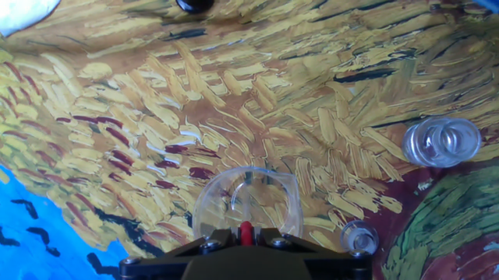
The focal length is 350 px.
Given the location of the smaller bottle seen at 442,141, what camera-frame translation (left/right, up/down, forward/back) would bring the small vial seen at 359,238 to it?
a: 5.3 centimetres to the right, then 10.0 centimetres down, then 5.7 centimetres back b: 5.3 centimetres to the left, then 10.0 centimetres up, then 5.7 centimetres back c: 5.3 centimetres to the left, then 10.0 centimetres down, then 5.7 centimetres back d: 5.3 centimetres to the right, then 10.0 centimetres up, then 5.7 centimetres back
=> d
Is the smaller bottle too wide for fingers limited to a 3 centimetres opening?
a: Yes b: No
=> a
